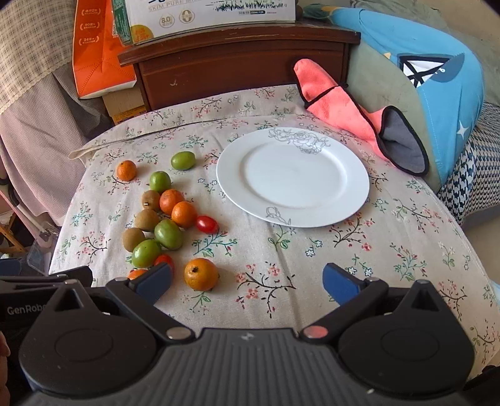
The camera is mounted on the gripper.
The orange at 200,271 stays put; to reach it, must the white plate at 285,175 move farther from the camera or closer to it? Closer
Imagine someone sliding the orange at 200,271 over to the white plate at 285,175. Right or left, in the image? Right
To head to the white plate at 285,175, should the orange at 200,271 move down or up in the image? Up
From this view, does the orange at 200,271 appear wider than 2 cm? True or false? True
